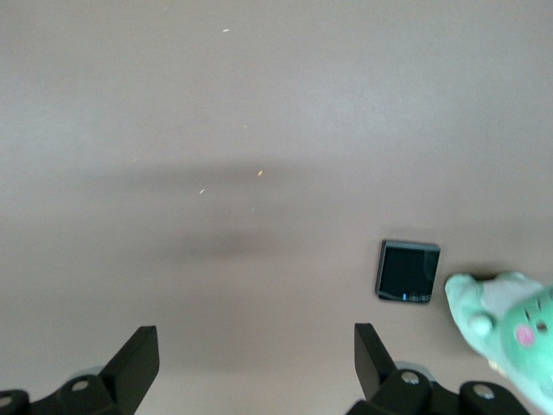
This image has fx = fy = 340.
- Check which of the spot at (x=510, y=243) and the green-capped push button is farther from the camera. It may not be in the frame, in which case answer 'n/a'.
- n/a
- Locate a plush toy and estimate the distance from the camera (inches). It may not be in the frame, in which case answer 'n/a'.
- (x=506, y=334), 12.9 in
